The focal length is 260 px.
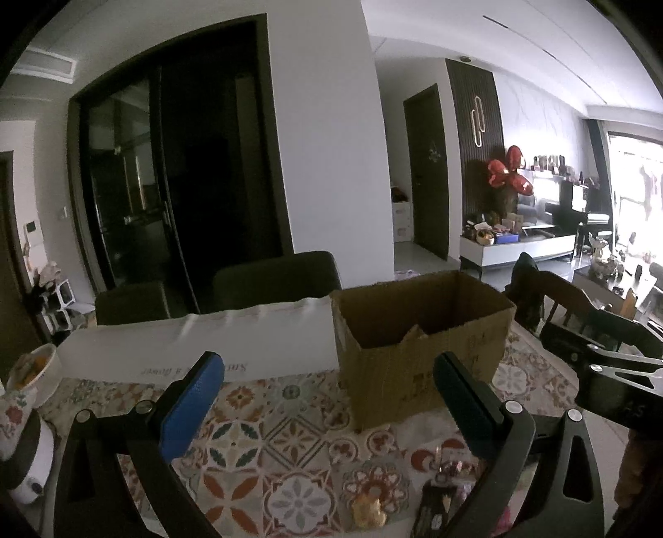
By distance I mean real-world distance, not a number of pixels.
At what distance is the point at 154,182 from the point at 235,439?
1583 millimetres

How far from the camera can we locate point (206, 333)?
0.589m

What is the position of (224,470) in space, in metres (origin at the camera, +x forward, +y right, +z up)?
(0.253, -0.140, -0.256)

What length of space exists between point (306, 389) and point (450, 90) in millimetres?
2831

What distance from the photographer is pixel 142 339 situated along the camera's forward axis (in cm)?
57.0

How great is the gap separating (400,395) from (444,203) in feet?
9.299

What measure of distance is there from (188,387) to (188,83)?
180.0 centimetres

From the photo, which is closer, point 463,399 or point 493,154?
point 463,399

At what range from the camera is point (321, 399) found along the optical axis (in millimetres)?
375

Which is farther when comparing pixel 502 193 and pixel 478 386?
pixel 502 193

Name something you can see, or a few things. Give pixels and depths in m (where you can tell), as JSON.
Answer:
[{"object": "patterned tablecloth", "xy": [265, 414], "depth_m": 0.353}, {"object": "bowl", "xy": [35, 372]}]

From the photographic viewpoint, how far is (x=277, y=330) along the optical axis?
57.6 centimetres

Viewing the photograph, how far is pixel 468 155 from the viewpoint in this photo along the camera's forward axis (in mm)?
2056

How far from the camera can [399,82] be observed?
258.1 centimetres

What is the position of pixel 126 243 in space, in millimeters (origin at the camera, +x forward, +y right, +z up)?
(1346, -1407, 266)

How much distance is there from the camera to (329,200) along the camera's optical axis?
1.353 meters

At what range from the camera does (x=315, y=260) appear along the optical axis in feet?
2.428

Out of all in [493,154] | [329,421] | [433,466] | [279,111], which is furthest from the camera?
[493,154]
